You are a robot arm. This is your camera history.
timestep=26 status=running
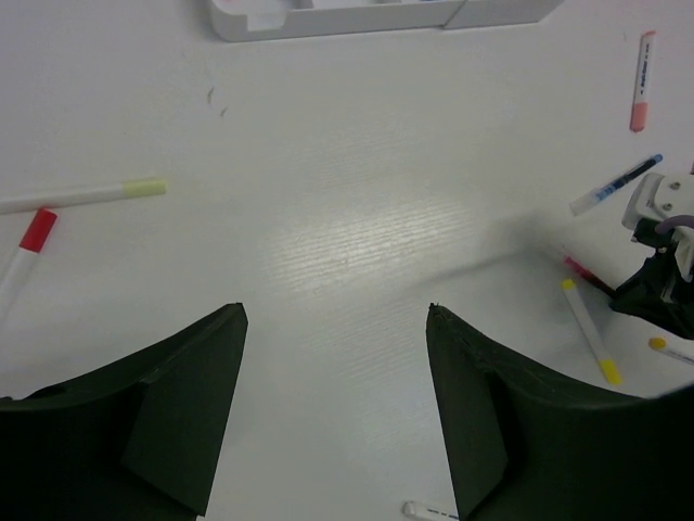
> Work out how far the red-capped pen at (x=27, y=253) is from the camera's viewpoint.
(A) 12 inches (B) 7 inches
A
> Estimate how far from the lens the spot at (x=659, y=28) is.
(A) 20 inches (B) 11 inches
A
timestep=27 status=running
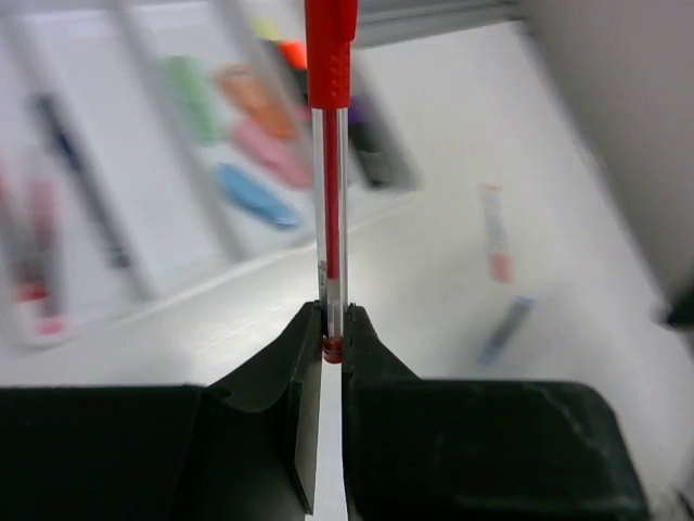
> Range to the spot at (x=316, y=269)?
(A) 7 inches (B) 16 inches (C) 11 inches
B
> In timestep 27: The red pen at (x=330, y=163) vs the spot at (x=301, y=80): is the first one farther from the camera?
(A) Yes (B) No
B
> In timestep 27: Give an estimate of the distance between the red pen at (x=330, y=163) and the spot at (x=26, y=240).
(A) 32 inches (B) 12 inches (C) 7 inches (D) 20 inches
B
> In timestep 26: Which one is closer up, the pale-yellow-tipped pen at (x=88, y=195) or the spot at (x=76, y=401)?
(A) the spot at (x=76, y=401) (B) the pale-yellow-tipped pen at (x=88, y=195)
A
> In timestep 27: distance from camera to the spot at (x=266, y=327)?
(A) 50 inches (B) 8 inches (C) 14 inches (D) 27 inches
C
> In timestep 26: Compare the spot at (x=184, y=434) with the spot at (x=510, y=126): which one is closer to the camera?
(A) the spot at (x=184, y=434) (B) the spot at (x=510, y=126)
A
